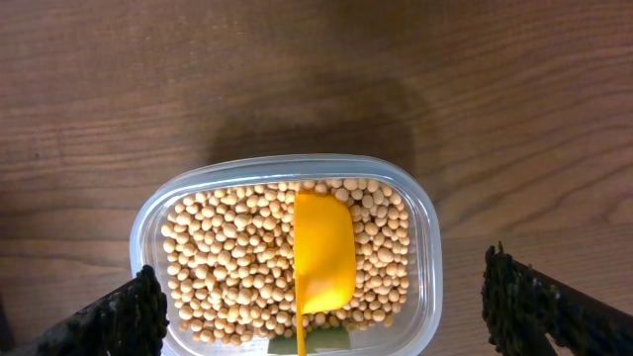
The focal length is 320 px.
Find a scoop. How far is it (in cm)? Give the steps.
Pixel: (323, 231)
Endpoints: (295, 274), (355, 272)
Apparent size = √((355 − 295)² + (274 − 272)²) = 60 px
Actual size ≈ 3.2 cm
Distance from the camera = focal length × actual size ÷ apparent size = 320 × 3.2 ÷ 60 = 17.1 cm
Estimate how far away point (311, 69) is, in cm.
22.2
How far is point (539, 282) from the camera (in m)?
0.075
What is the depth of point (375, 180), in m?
0.169
